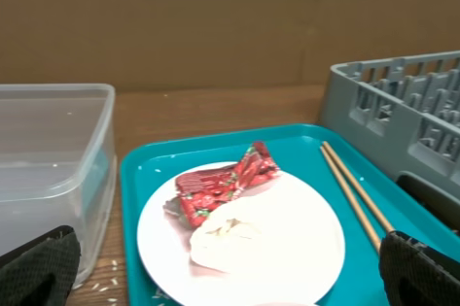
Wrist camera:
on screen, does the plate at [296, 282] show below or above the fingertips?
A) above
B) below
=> B
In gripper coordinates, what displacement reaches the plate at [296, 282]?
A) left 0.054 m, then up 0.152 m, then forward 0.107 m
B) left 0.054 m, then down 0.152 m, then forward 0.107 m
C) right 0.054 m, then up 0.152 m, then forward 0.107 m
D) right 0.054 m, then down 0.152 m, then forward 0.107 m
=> D
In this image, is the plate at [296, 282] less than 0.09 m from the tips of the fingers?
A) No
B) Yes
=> A
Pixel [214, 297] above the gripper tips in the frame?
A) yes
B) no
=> B
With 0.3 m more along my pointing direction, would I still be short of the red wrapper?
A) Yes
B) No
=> B
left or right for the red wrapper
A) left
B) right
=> A
